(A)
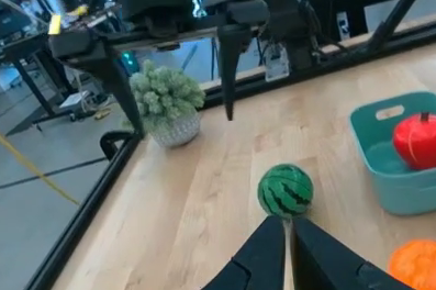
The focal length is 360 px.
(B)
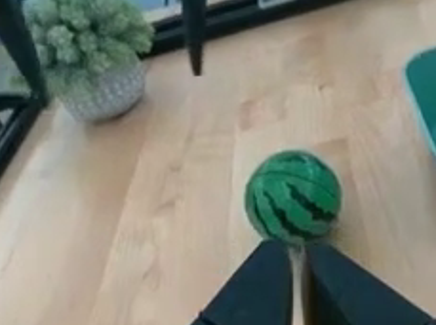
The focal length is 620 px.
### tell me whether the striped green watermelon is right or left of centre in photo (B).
Right.

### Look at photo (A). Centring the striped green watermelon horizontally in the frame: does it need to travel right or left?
Left.

